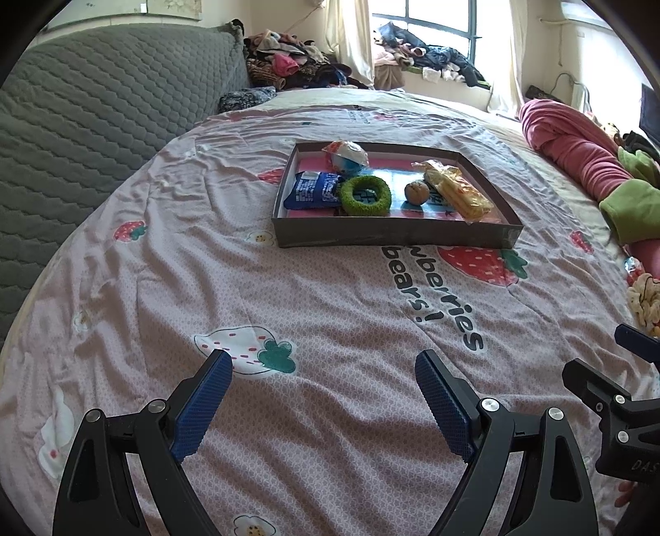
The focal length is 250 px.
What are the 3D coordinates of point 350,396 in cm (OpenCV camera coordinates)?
(1.6, 7.5, 15.6)

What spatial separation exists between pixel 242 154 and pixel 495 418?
0.537 m

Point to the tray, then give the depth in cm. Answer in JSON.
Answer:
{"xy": [391, 238], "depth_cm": 26.3}

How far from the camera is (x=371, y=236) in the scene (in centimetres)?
26.2

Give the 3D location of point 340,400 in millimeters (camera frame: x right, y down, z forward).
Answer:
(9, 76, 152)

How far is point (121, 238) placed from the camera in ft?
0.897

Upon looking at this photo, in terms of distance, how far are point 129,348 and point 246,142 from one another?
1.602 ft

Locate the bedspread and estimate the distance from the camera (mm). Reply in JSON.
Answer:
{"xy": [288, 296], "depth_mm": 219}

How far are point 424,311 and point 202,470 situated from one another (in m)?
0.208

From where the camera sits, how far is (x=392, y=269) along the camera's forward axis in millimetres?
246

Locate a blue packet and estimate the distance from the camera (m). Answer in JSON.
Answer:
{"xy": [313, 190], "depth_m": 0.297}

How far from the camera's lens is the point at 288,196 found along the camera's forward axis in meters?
0.303

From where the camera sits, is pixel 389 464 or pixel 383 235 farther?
pixel 383 235

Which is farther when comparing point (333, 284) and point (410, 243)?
point (410, 243)

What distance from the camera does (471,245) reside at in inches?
10.48

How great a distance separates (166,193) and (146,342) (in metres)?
0.308

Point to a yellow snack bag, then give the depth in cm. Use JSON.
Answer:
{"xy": [456, 193], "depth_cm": 26.1}

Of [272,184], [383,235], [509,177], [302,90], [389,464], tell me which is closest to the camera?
[389,464]

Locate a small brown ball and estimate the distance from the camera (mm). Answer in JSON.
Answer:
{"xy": [416, 193], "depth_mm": 294}

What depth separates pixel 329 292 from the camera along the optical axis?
0.224m

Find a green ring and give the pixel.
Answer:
(365,196)

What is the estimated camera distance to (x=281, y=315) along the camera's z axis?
0.204 meters

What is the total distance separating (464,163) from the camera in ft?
1.244
